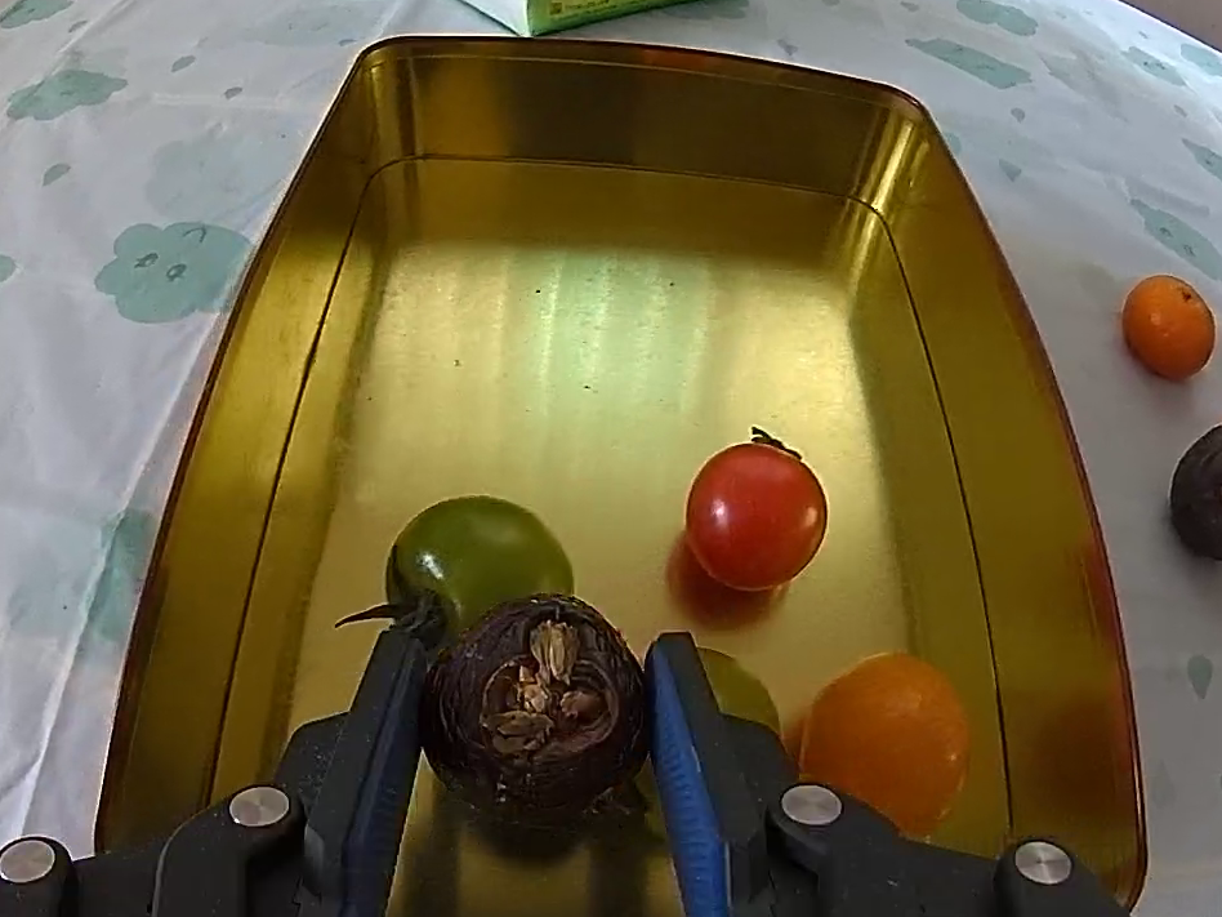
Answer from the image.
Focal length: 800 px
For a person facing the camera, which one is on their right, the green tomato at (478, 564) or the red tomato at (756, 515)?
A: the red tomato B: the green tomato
B
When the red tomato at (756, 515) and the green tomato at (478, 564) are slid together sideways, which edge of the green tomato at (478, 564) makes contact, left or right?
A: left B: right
B
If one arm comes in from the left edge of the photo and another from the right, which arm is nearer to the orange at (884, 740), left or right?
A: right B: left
A
